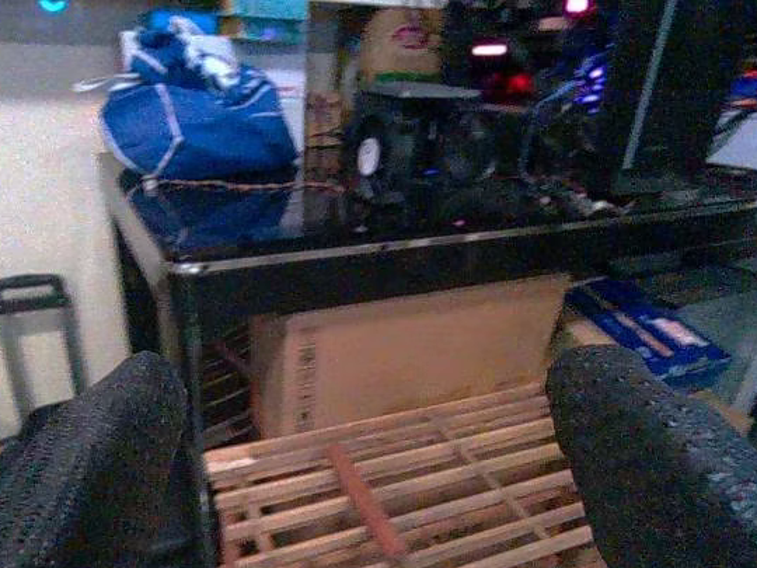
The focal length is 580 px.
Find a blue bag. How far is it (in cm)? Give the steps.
Position in the image: (195, 115)
Edges: (120, 84), (290, 165)
Size in pixels = √((290 - 120)² + (165 - 84)²) = 188 px
True size ≈ 30.2 cm
Depth = focal length × true size / size in pixels = 580 × 30.2 / 188 = 93.2 cm
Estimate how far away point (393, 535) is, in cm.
53.4
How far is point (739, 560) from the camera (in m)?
0.062
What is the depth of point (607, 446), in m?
0.084
